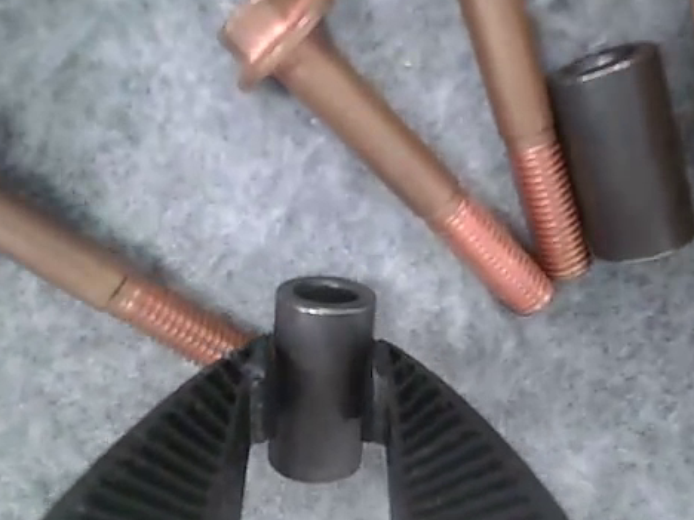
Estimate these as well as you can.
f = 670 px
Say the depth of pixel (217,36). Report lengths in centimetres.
11.6 centimetres
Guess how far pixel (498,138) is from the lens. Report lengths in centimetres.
12.7 centimetres
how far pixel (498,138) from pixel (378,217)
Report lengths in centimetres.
2.7 centimetres
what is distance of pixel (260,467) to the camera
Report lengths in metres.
0.142 metres
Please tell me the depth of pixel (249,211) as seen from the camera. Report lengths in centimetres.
12.5 centimetres
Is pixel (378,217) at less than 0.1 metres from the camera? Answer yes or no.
no
